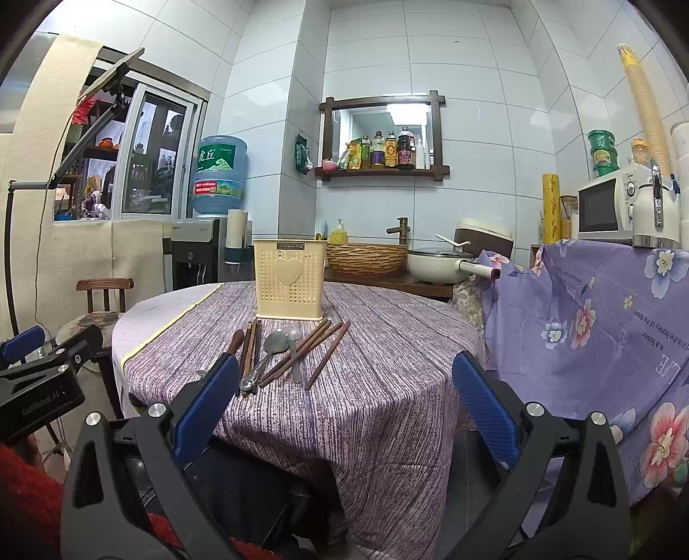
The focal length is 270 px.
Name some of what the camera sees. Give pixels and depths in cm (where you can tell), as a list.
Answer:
- white microwave (612, 207)
- purple floral cloth (603, 319)
- dark wooden wall shelf (382, 171): 134.1 cm
- round table (388, 388): 26.8 cm

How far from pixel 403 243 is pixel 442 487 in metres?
1.202

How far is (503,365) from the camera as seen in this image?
28.09 inches

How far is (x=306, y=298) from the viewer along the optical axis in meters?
0.500

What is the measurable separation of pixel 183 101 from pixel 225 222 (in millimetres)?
799

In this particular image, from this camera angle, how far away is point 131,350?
0.279m

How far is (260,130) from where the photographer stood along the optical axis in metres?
1.186

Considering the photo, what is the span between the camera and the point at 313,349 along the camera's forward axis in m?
0.369

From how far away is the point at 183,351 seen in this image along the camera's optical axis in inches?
12.27

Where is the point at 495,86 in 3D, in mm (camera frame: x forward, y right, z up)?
(1107, 921, 1177)

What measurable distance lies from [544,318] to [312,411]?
38.78 inches

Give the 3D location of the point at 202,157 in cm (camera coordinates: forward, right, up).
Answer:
(101.9, -67.1, 56.9)

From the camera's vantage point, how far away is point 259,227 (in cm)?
124.5

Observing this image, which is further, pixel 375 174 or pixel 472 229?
pixel 375 174

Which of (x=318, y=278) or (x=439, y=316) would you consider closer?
(x=318, y=278)

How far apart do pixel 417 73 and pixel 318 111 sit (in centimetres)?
68.5

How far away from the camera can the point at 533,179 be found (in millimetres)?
1143

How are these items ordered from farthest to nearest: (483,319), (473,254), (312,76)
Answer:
(312,76) > (473,254) > (483,319)
